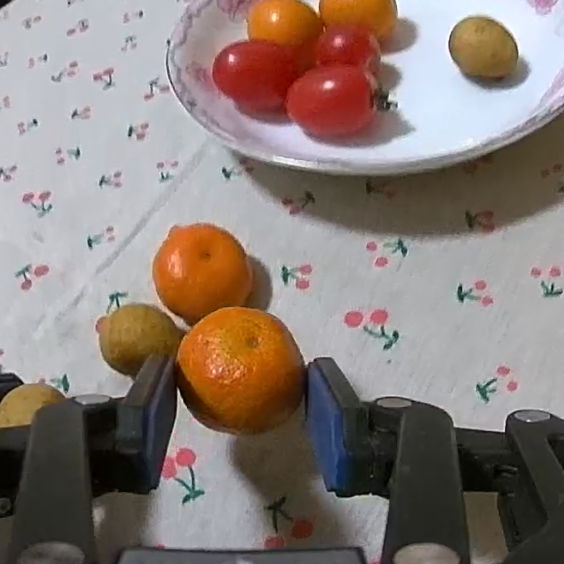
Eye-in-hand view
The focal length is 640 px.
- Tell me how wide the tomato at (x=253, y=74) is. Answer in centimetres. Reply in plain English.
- The estimated width of the tomato at (x=253, y=74) is 3.3 cm.
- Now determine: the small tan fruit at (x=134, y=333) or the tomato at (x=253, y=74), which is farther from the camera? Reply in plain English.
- Out of the small tan fruit at (x=134, y=333) and the tomato at (x=253, y=74), the one further from the camera is the tomato.
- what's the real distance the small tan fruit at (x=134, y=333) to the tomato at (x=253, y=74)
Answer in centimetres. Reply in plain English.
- The distance from the small tan fruit at (x=134, y=333) to the tomato at (x=253, y=74) is 11.5 cm.
